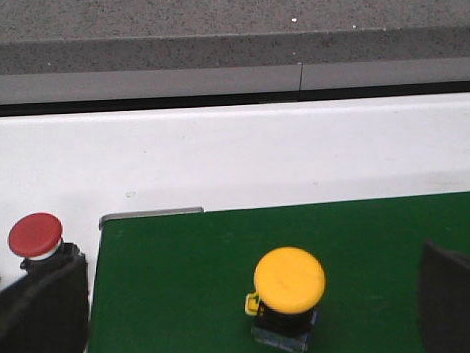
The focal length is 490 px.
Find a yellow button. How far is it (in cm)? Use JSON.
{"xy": [289, 276], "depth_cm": 27.0}
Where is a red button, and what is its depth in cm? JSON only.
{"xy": [36, 234], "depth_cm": 36.1}
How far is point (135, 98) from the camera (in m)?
0.549
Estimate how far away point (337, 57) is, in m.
0.504
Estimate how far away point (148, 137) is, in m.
0.521
